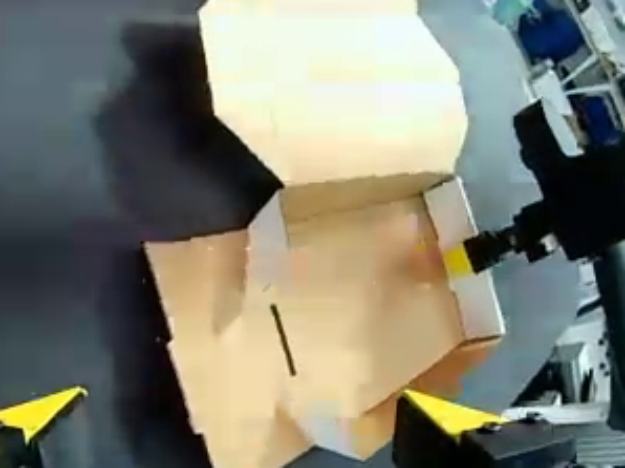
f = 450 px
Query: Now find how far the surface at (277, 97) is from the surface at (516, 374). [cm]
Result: 39.7 cm
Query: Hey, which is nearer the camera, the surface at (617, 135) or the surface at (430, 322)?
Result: The surface at (430, 322)
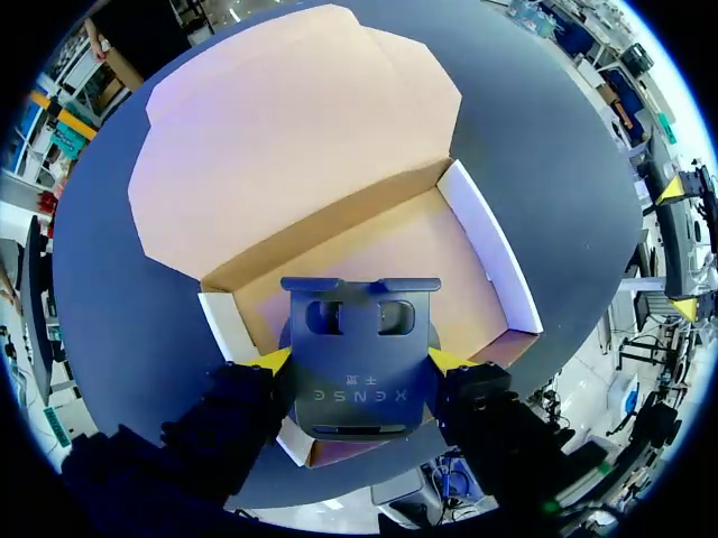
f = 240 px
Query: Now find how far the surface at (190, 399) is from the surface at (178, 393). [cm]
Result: 1.6 cm
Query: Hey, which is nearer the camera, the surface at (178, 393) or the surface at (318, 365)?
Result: The surface at (318, 365)
